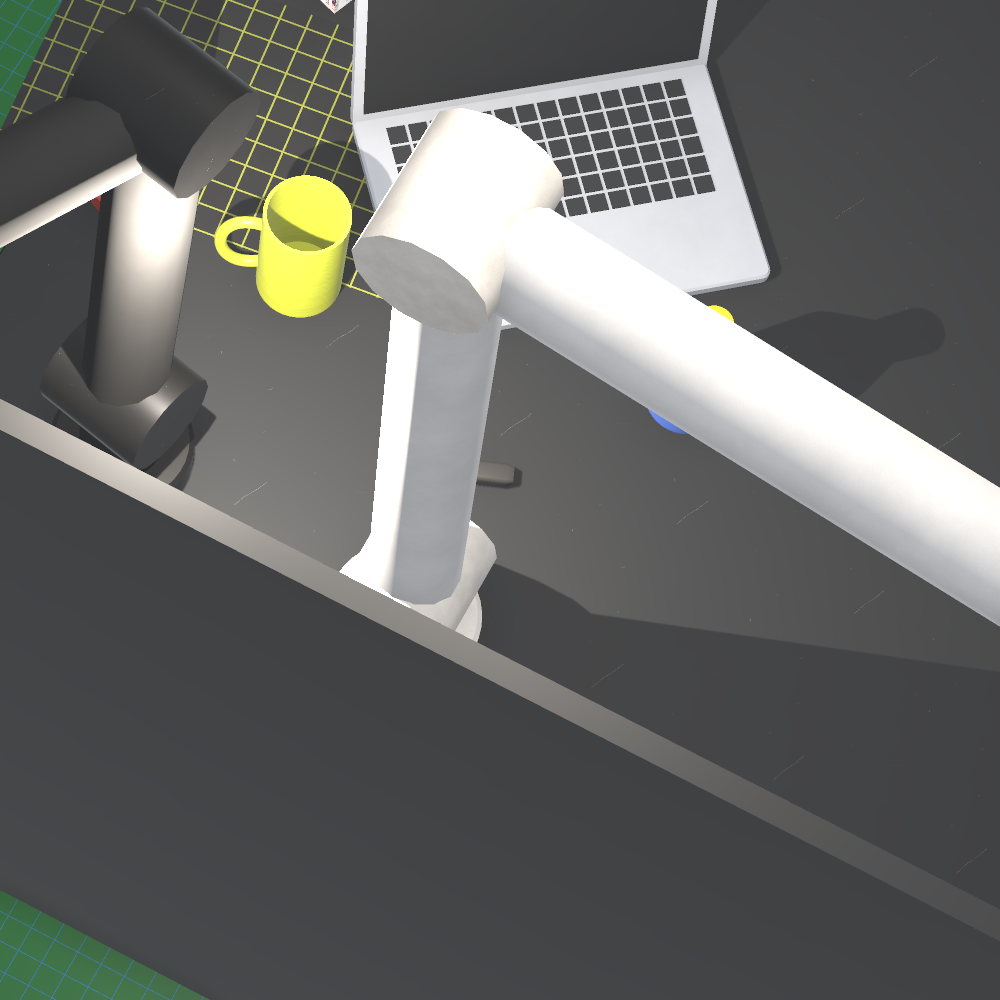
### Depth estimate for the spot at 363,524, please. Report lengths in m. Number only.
2.66

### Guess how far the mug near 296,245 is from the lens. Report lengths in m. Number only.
2.75

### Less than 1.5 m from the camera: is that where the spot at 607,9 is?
No.

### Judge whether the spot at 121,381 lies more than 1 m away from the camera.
Yes.

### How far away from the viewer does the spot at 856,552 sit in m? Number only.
2.70

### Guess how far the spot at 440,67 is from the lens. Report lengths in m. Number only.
2.76

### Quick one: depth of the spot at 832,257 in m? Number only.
2.81

